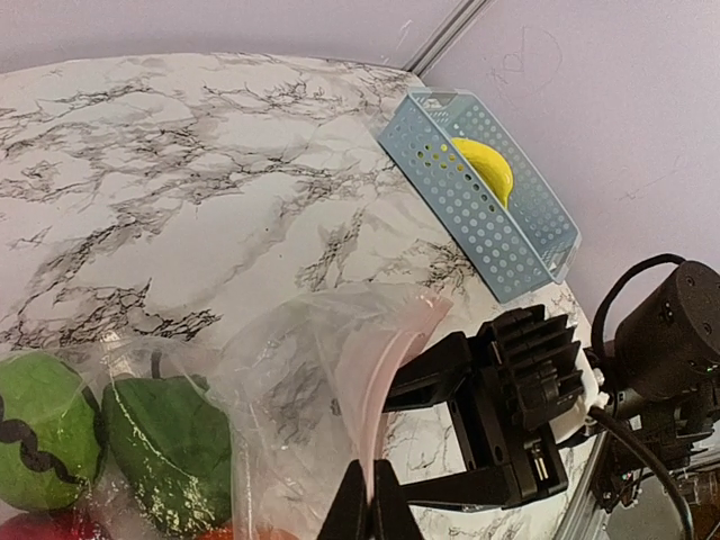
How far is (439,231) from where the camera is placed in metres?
0.455

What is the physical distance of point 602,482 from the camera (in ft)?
1.338

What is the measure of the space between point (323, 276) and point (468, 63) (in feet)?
1.872

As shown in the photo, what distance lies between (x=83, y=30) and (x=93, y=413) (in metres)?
0.378

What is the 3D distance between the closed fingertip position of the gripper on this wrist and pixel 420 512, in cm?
22.4

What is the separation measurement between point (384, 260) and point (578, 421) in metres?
0.249

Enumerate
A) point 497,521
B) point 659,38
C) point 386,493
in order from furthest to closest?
point 659,38 → point 497,521 → point 386,493

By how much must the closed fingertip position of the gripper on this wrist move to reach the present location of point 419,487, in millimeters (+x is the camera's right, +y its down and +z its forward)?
(23, 45, 64)

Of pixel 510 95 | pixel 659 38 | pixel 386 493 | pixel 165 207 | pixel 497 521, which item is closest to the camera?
pixel 386 493

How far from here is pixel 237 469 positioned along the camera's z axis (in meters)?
0.207

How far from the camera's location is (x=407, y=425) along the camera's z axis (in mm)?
300

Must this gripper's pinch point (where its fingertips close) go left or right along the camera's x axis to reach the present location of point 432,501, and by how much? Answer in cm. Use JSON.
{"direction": "right", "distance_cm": 2.9}

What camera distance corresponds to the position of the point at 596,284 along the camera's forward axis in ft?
2.005

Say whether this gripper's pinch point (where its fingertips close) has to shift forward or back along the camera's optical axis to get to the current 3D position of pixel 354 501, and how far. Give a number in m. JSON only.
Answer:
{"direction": "back", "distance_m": 0.022}

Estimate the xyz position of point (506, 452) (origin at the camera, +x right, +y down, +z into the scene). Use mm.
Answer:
(65, 82, 157)

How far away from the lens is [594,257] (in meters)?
0.601

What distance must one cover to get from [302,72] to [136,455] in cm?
48.3

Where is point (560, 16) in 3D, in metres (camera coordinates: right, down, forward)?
(0.338, -0.455, 0.495)

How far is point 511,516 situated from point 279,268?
12.92 inches

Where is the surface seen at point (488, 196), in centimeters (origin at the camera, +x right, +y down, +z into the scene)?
(13.6, -9.1, 40.4)

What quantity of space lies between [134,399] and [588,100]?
0.717 metres

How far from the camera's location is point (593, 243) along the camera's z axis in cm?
59.6

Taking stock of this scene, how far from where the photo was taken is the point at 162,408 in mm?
190

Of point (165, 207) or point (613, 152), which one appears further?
point (613, 152)

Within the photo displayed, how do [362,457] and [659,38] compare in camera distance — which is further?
[659,38]

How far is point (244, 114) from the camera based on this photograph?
1.204 feet

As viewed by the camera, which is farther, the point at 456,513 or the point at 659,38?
the point at 659,38
